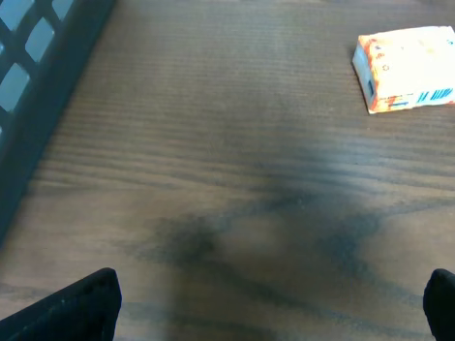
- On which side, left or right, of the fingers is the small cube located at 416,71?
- That's right.
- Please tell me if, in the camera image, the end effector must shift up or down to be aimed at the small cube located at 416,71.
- Go up.
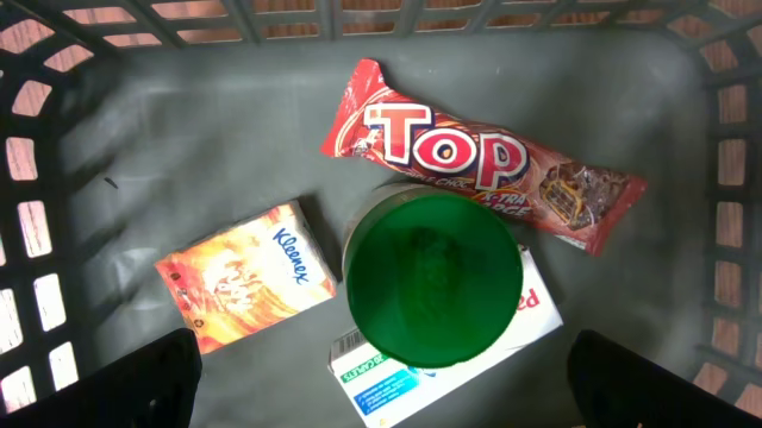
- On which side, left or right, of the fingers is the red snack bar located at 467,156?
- That's right.
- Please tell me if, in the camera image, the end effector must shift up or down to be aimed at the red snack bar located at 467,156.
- Go up.
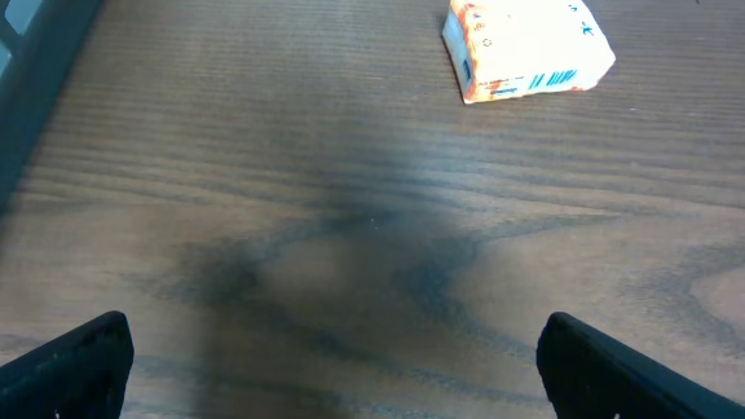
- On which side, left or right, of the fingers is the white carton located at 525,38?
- That's right.
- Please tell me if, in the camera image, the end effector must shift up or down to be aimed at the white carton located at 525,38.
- Go up.
